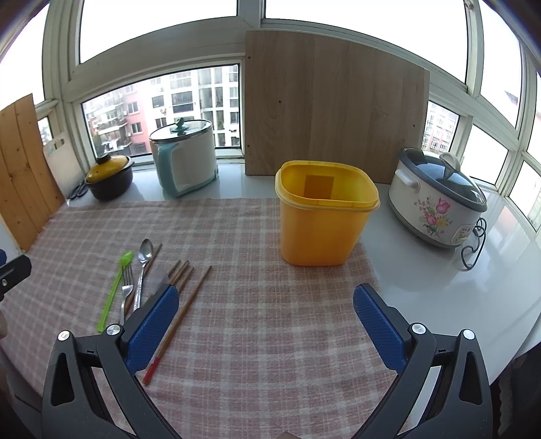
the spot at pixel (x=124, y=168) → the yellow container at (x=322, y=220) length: 0.532 metres
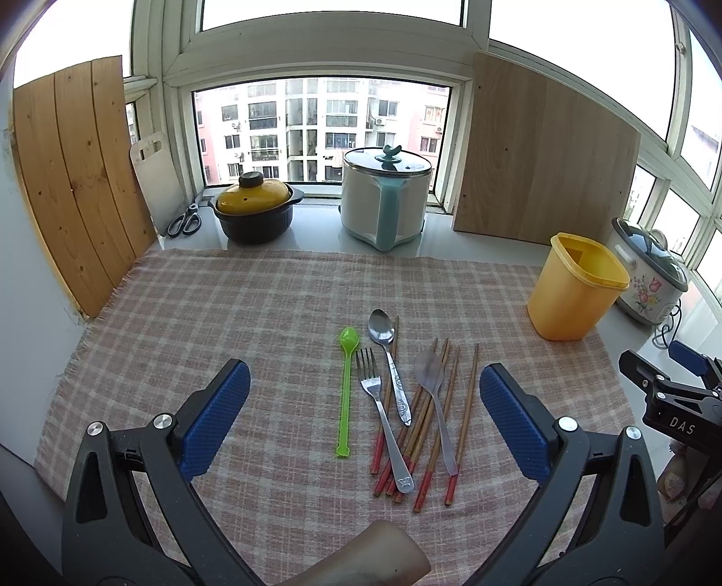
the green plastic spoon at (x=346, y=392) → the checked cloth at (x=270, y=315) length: 0.157 metres
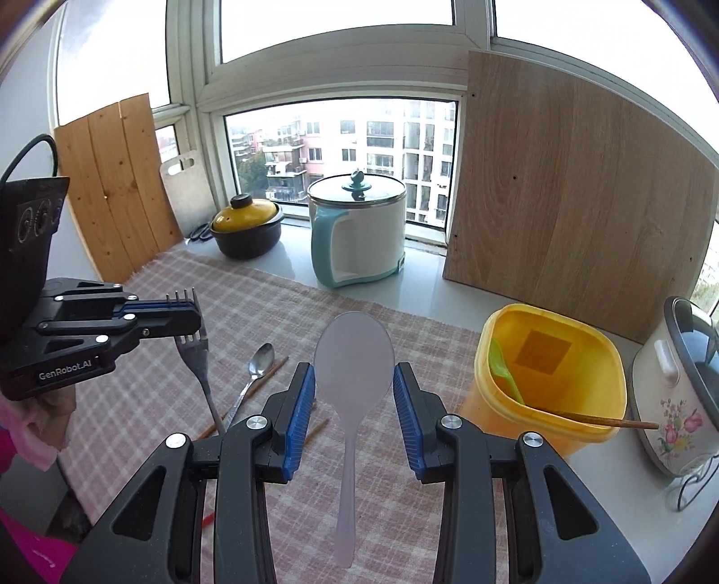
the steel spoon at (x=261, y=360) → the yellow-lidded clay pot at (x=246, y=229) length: 0.279 metres
